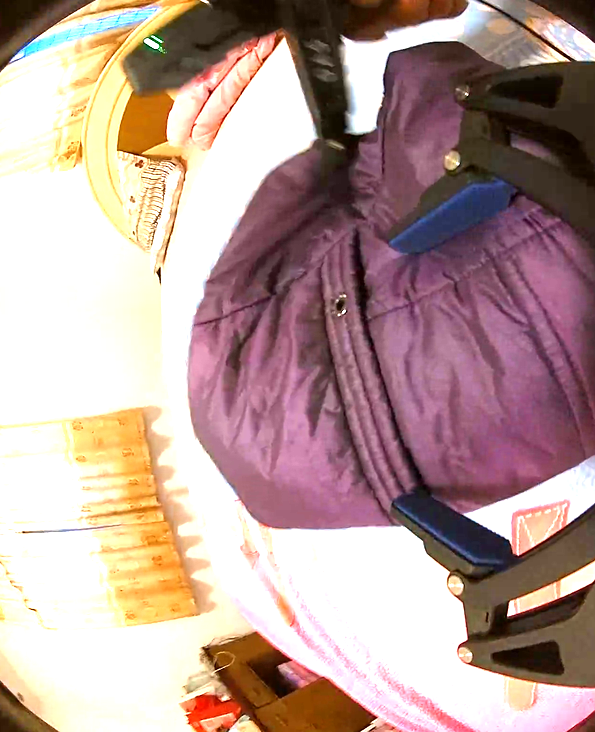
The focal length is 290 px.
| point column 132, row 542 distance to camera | 126 centimetres |
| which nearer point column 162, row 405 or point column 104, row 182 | point column 104, row 182 |
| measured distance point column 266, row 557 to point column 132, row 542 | 136 centimetres |
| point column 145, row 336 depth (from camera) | 185 centimetres |
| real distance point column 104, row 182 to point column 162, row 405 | 138 centimetres |
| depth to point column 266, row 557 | 48 centimetres |
